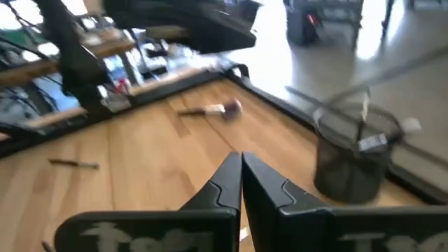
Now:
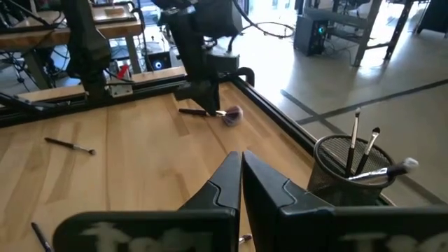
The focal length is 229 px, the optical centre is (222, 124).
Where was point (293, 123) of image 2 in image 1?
[293, 106]
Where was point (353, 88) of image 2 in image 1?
[353, 71]
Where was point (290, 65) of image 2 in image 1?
[288, 59]
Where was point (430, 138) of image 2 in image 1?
[442, 109]
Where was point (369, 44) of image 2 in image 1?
[361, 23]
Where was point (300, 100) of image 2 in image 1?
[302, 91]
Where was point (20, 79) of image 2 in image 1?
[27, 114]
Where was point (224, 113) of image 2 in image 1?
[223, 109]
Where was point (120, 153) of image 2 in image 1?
[124, 163]
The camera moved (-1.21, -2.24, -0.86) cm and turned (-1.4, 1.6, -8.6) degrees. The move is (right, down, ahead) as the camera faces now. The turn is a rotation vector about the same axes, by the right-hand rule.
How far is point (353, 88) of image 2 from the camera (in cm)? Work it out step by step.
Match in image 1: (353, 71)
Lens distortion: small
Corrected for the turn = (353, 71) rotated by (1.4, -1.6, 8.6) degrees = (352, 86)
Parallax in y = 86 - 88 = -2 px, too small to triangulate
Depth: about 243.6 cm
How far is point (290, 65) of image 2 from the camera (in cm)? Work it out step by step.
Match in image 1: (288, 59)
Lens distortion: small
Corrected for the turn = (288, 59) rotated by (1.4, -1.6, 8.6) degrees = (291, 64)
Parallax in x = 291 - 290 = 1 px, too small to triangulate
Depth: about 299.5 cm
